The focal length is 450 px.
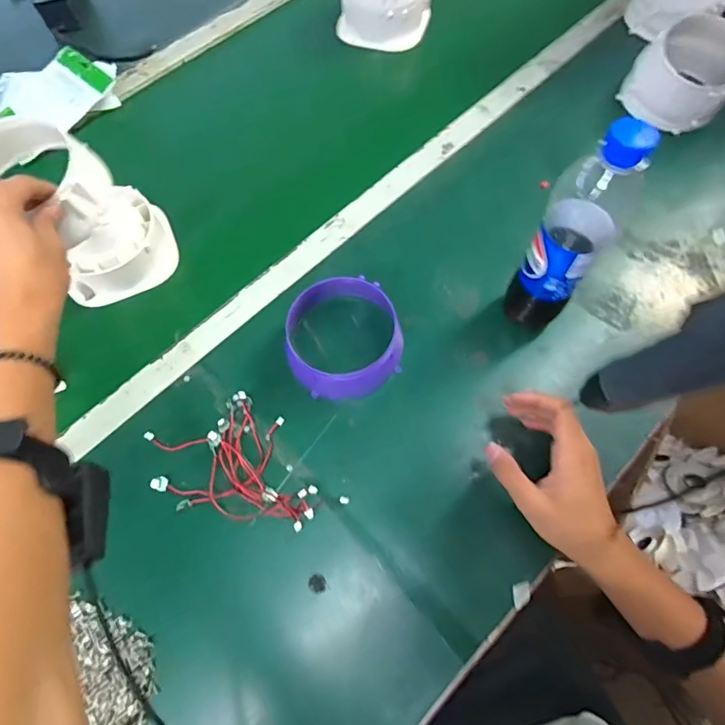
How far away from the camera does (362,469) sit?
0.450 metres

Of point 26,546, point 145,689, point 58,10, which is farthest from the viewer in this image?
point 58,10

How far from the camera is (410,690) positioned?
38.8 cm

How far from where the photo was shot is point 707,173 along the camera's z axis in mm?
579

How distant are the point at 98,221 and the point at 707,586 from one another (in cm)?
112.3

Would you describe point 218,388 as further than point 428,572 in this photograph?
Yes

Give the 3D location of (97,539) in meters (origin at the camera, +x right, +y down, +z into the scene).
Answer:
(-0.182, 0.122, 0.309)

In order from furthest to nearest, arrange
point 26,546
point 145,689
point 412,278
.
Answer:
point 412,278
point 145,689
point 26,546

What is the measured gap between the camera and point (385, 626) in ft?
1.326

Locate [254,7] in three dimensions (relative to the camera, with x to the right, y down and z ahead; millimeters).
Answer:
(-176, -578, 731)

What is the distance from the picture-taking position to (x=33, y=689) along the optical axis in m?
0.209

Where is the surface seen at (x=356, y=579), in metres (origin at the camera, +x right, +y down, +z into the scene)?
(-0.006, 0.201, 0.417)

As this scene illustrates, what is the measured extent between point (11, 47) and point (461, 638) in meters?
1.171

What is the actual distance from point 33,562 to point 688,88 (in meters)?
0.801

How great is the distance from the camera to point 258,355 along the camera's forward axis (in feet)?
1.635

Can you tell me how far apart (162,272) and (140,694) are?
16.98 inches

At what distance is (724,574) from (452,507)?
71.6 cm

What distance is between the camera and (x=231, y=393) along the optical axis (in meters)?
0.486

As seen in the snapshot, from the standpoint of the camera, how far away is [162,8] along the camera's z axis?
2.714ft

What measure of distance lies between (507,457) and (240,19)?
0.788 meters

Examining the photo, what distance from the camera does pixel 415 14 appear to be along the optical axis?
0.699 meters

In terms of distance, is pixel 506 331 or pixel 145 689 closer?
pixel 145 689

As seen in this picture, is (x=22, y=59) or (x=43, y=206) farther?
(x=22, y=59)
